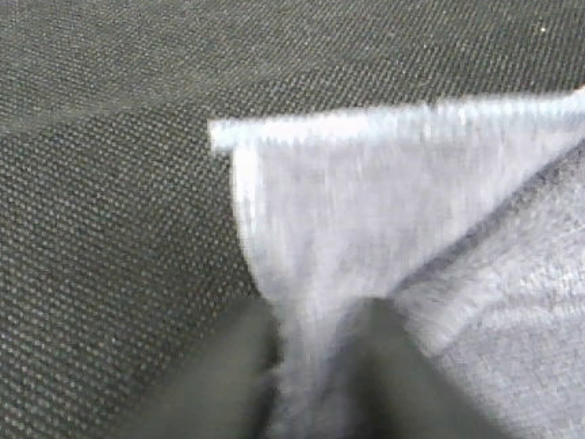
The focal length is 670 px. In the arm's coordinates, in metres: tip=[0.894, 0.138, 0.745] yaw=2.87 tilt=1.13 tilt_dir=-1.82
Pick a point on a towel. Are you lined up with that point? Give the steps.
Towel: at (423, 187)
Spot straight below the gripper: (311, 346)
Gap right in the image ≈ 0.024 m
Gap up in the image ≈ 0.034 m
Image right, in the arm's axes = (cos(yaw), sin(yaw)) = (cos(2.87), sin(2.87)) = (-0.963, 0.268)
Image up, in the arm's axes = (-sin(yaw), cos(yaw)) = (-0.268, -0.963)
Move = gap right * image right + gap up * image up = 0.024 * (-0.963, 0.268) + 0.034 * (-0.268, -0.963) = (-0.032, -0.026) m
Target = tip + move = (0.894, 0.138) + (-0.032, -0.026) = (0.862, 0.112) m
Distance to move = sqrt((-0.032)^2 + (-0.026)^2) = 0.041 m
Lined up (within 0.02 m)? 0.041 >= 0.02, so no
